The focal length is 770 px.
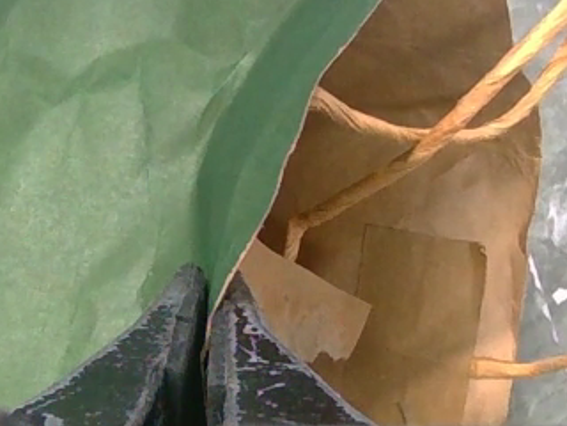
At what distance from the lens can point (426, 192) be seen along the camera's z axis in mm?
236

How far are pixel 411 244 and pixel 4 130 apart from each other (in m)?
0.126

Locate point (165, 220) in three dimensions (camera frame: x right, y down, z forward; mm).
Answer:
(-26, 2, 166)

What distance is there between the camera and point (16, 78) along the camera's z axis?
201 millimetres

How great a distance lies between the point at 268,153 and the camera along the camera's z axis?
0.140 meters

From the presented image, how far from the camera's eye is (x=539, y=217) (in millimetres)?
372

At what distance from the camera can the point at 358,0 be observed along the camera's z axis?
5.91 inches

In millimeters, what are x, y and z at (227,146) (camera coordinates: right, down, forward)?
(-12, -14, 157)

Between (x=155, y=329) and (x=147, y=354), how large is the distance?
0.033ft

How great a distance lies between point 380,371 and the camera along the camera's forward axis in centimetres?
24.7

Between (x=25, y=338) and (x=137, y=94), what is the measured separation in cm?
6.2

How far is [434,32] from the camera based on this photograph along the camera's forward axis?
18.8 centimetres

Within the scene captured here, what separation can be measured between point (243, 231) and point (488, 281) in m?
0.136

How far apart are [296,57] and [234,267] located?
0.158ft

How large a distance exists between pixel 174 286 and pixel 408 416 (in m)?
0.140

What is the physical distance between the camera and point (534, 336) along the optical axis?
0.355 meters

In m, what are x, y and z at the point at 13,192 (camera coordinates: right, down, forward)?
(-0.068, -0.005, 0.187)

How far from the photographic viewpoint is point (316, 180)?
191 millimetres
